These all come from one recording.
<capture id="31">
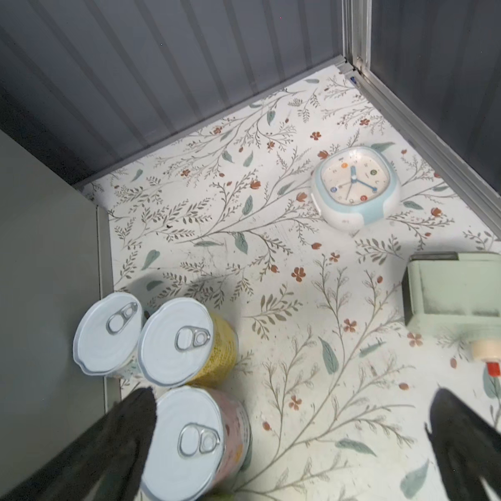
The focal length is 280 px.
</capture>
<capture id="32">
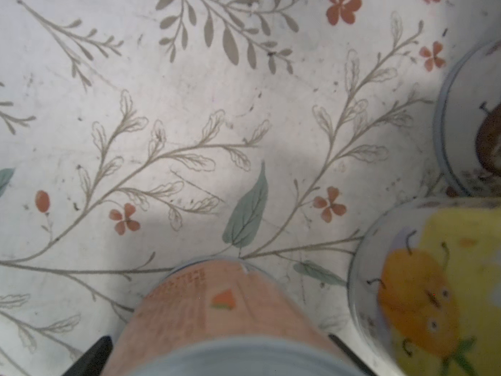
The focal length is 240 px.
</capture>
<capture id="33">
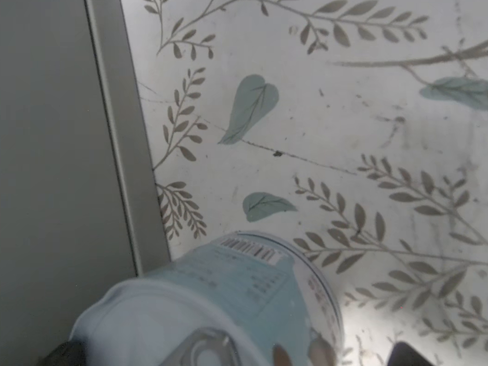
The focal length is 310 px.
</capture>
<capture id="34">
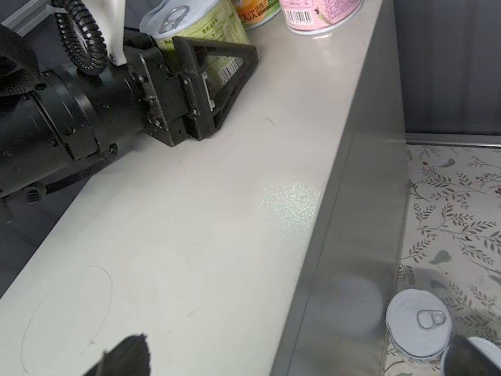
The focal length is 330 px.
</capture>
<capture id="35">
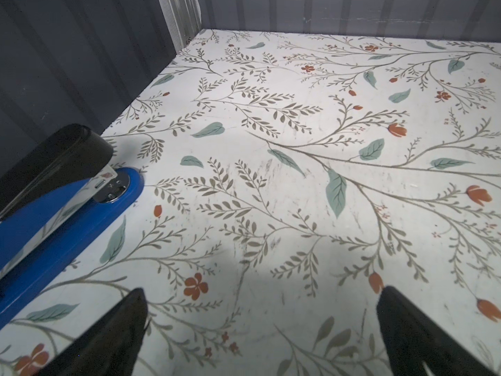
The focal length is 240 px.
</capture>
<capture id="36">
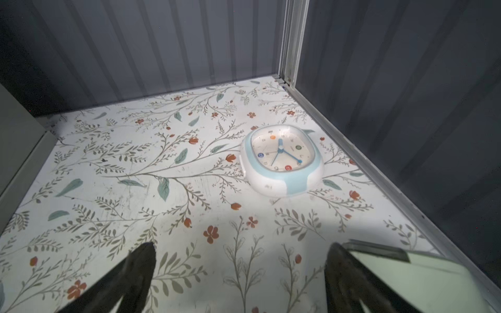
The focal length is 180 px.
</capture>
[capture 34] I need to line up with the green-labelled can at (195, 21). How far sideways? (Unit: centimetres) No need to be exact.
7cm to the left to line up with the green-labelled can at (195, 21).

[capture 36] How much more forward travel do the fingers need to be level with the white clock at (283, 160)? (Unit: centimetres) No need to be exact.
13cm more.

